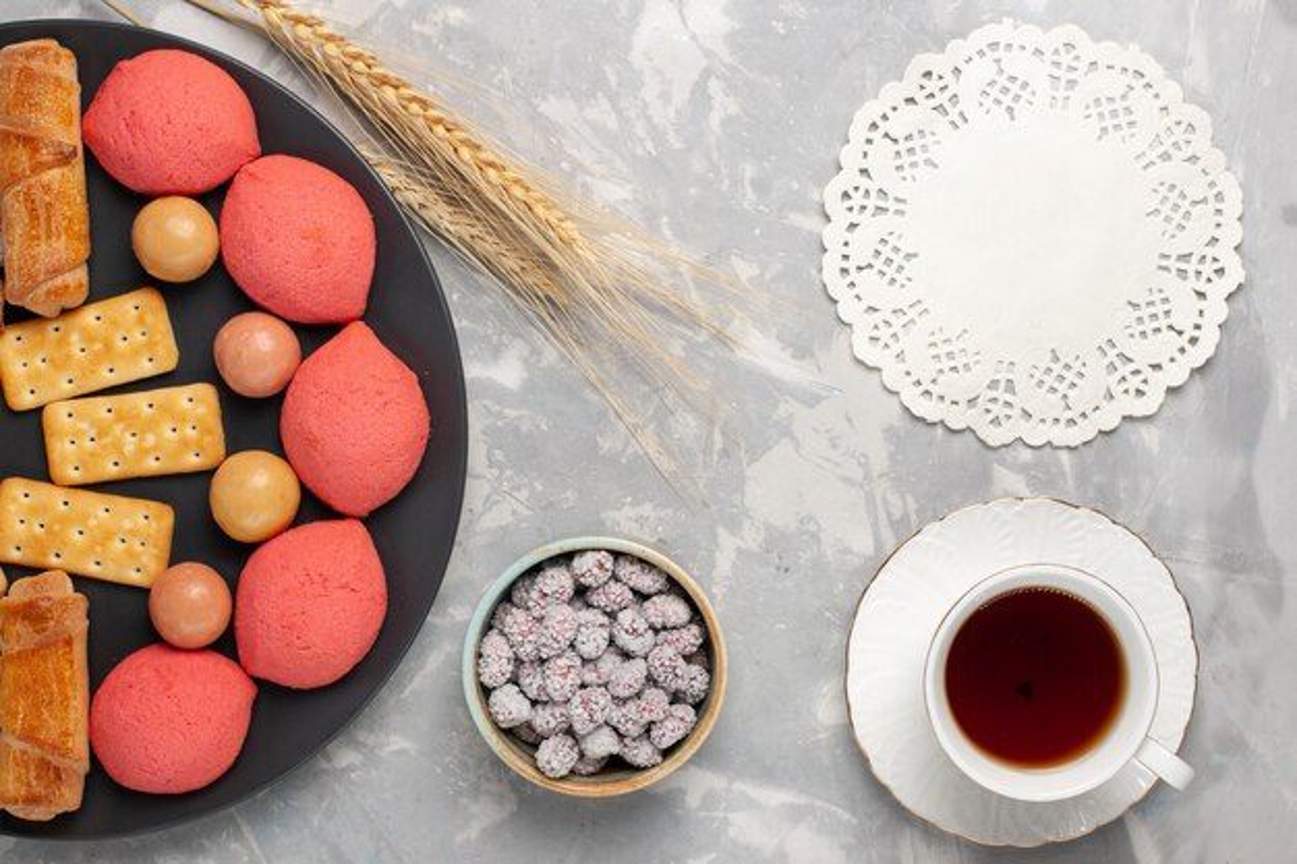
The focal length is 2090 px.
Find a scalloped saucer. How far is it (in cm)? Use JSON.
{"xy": [918, 616], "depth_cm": 84.8}
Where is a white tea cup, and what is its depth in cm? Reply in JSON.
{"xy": [1117, 732], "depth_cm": 81.1}
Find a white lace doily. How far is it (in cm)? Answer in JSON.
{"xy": [1034, 235], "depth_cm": 86.9}
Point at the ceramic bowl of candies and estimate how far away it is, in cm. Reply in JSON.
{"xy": [595, 666], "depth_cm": 83.4}
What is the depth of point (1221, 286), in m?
0.87
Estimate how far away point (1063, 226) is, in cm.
86.8
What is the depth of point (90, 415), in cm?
83.8
